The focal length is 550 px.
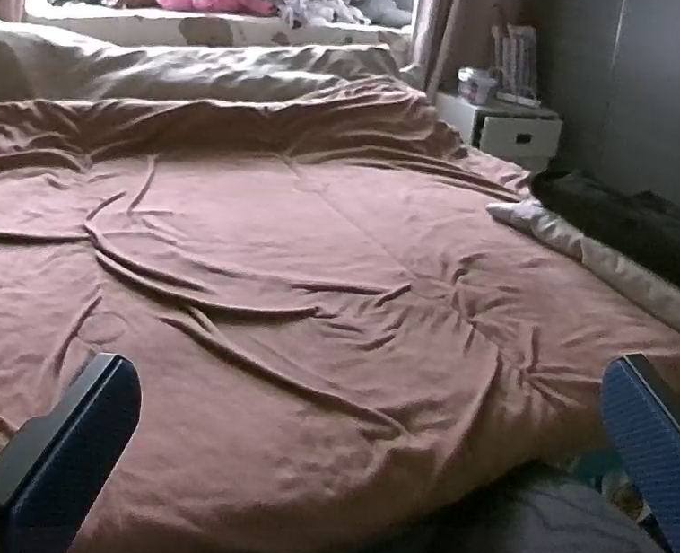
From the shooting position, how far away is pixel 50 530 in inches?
3.14

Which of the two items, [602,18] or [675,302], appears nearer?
[675,302]

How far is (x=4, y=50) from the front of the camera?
107.7 centimetres

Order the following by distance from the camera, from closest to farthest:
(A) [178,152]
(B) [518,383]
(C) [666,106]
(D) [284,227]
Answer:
(B) [518,383]
(D) [284,227]
(A) [178,152]
(C) [666,106]

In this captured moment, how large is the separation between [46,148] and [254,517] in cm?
86.2

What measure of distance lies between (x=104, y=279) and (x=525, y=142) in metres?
1.719

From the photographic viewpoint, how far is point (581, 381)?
0.529 m

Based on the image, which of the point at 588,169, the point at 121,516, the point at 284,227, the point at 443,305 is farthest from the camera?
the point at 588,169

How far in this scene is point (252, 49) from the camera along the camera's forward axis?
4.671 ft

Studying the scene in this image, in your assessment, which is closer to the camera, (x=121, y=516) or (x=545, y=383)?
(x=121, y=516)

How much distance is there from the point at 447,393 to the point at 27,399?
14.63 inches

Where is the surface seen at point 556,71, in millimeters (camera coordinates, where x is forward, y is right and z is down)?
(1919, 849, -782)

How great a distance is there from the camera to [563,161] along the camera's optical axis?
1974 millimetres

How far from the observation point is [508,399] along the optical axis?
1.642 ft

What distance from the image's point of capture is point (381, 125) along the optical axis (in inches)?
46.92

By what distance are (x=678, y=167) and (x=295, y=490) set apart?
1.677m

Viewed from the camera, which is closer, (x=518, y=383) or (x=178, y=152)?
(x=518, y=383)

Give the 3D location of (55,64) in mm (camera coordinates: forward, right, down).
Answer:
(1140, -706, -490)

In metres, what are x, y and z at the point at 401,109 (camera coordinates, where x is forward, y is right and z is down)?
(1.219, 0.141, -0.381)

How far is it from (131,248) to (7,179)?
13.49 inches

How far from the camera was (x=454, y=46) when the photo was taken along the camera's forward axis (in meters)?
1.946

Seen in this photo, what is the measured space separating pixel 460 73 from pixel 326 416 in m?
1.699

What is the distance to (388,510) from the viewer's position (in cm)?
39.9
